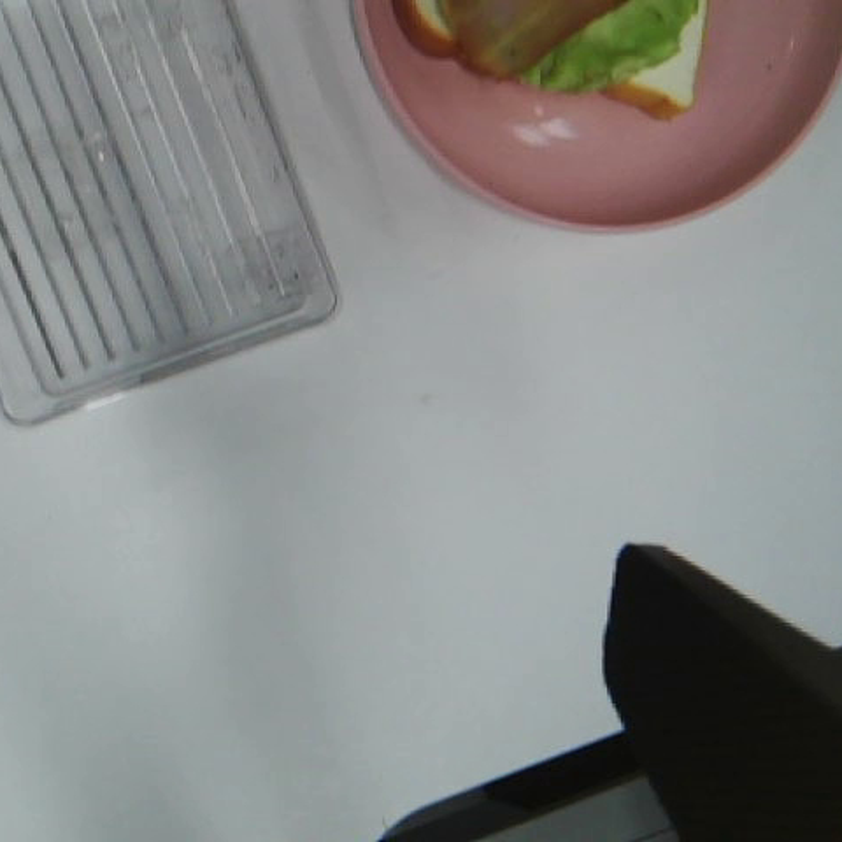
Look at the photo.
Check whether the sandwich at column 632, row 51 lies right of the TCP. Yes
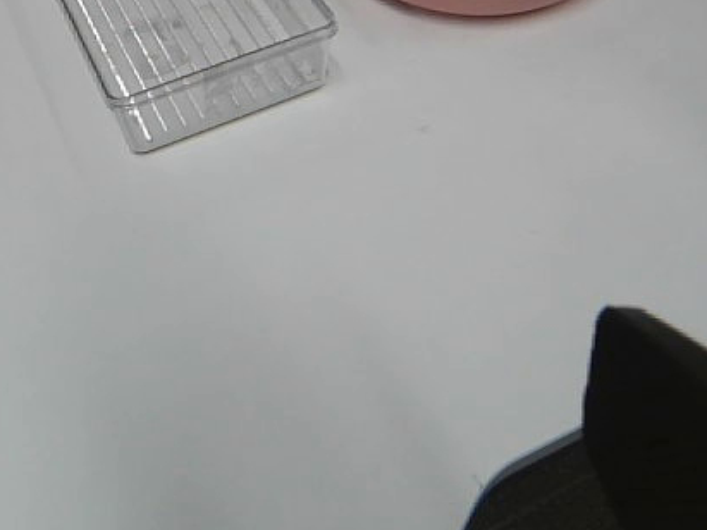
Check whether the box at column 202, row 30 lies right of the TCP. No
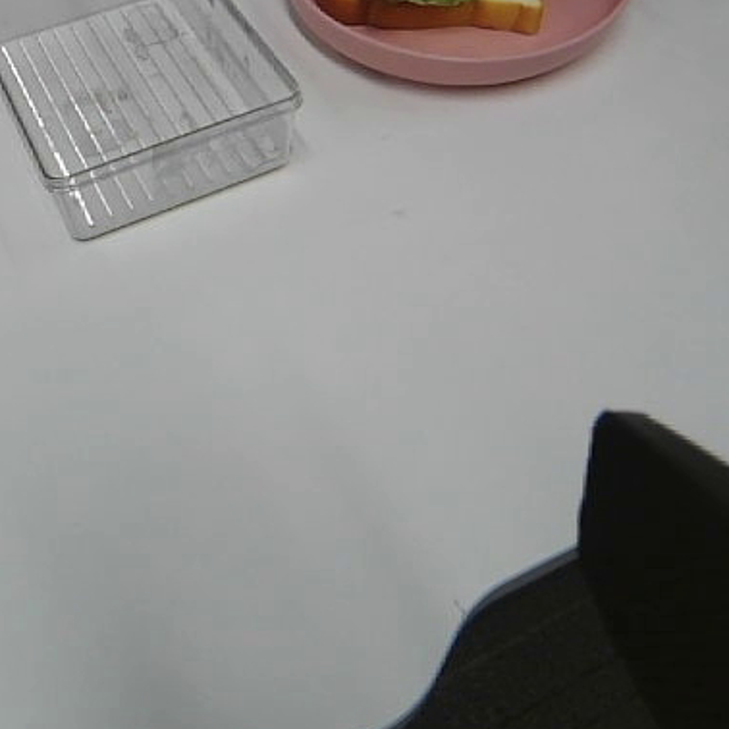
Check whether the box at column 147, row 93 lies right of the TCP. No
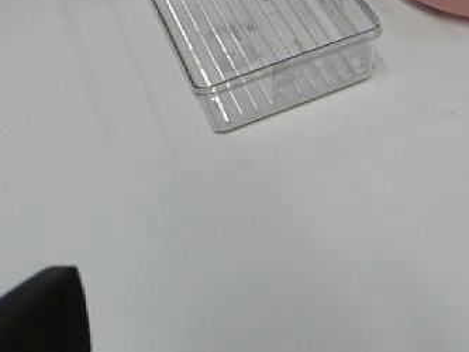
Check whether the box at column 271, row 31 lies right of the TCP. No
